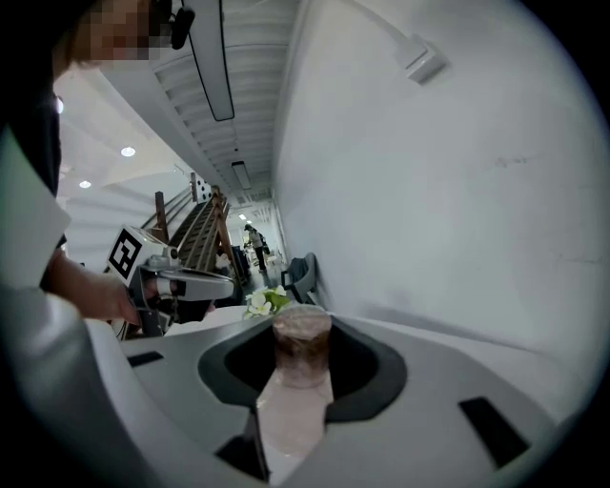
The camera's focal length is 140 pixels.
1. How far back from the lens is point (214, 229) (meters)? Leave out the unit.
2.47
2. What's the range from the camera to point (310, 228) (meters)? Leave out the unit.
1.23
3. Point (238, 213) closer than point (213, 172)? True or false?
False.
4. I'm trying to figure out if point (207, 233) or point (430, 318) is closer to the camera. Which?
point (430, 318)
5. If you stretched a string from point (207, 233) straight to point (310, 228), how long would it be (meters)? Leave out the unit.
1.86
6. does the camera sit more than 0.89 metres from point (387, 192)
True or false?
False.
